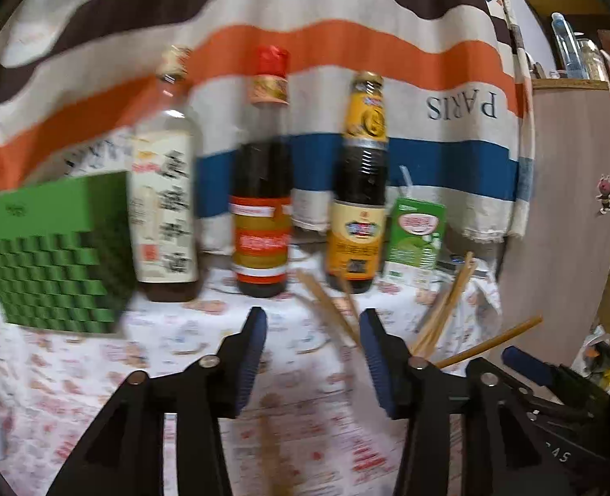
Prompt: Depth reading at the yellow-labelled sauce bottle near x=360, y=187, in centimeters? Leave out the unit.
Response: 24.6

Prompt: what depth is the pale cooking-wine bottle near x=164, y=187 at
[centimeters] Leave out the unit.
Response: 19.5

Prompt: What's the camera depth reading for the red-capped dark bottle near x=263, y=204, in centimeters? Leave out the unit.
Response: 22.9

